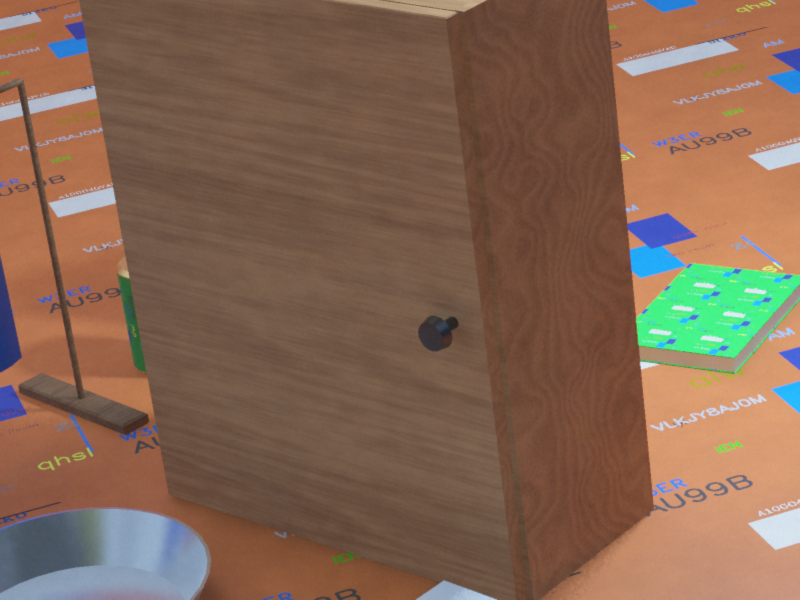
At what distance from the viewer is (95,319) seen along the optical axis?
2699 millimetres

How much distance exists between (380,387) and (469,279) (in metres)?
0.157

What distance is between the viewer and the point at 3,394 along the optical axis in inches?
101.04

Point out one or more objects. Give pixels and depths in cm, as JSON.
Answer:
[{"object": "book", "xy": [715, 317], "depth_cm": 249.0}]

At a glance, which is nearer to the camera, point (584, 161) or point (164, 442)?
point (584, 161)

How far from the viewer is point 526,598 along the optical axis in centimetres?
210.4

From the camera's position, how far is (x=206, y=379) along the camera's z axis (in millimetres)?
2235

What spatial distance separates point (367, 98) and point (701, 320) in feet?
2.041

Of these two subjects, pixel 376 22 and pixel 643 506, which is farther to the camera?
pixel 643 506

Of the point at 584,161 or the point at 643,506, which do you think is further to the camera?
the point at 643,506

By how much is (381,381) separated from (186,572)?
24.2 cm

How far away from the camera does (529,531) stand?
6.823ft

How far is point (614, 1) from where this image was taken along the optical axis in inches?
133.64

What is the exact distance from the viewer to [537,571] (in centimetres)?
209.9

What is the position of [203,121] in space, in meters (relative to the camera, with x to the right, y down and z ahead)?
(-0.156, -0.142, 2.105)

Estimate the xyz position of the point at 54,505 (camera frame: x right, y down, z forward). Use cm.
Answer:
(-30.6, 18.2, 234.9)

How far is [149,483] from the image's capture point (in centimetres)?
236.5

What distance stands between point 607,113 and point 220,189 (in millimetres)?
317
